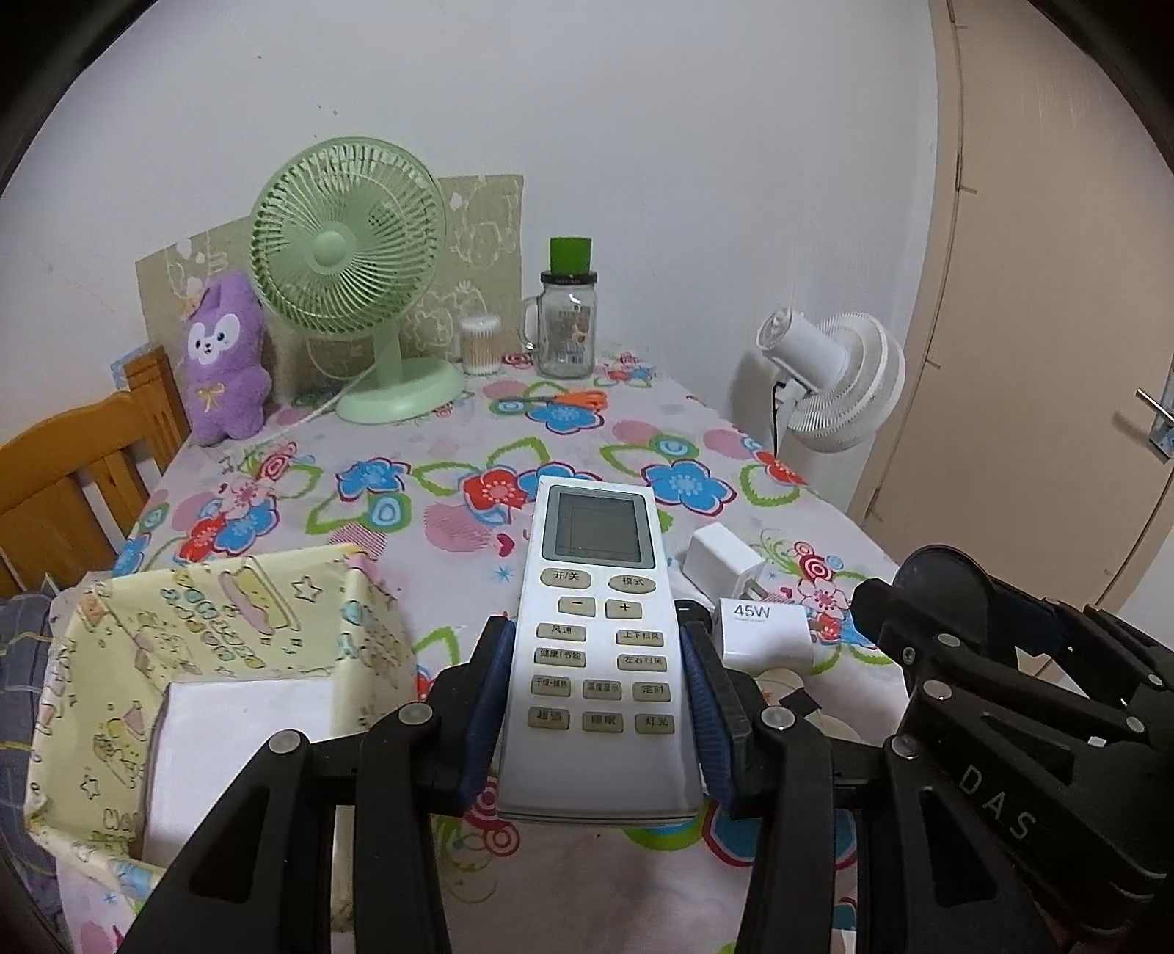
Taking the camera as the origin, where is the white remote control? Express it as x, y, z in centimeters along x right, y up, z backward. Answer: (0.1, -5.0, -8.9)
Give the position of the green fan in the camera frame (x right, y up, z backward), in centimeters. Answer: (-21.7, 25.9, -29.9)
